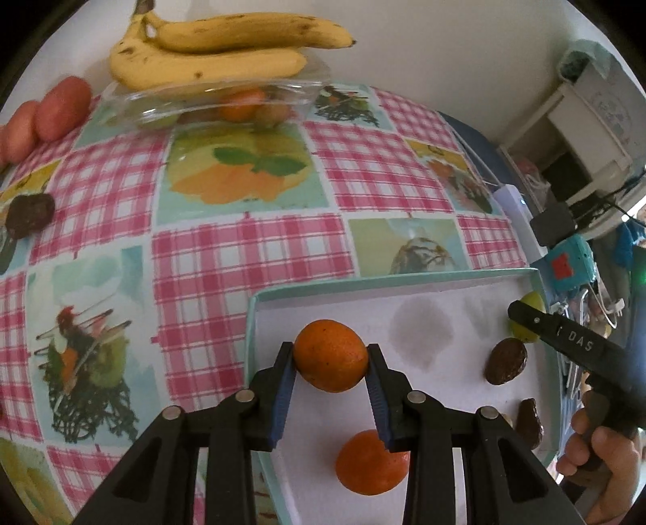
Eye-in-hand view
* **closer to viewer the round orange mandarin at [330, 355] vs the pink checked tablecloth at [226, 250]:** The round orange mandarin
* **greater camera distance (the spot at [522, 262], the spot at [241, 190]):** The spot at [522, 262]
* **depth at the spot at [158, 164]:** 5.3 inches
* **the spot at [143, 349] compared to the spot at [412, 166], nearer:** The spot at [143, 349]
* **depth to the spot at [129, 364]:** 3.8 inches
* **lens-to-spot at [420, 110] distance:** 11.6 inches
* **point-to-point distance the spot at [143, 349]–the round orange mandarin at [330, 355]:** 4.0 inches
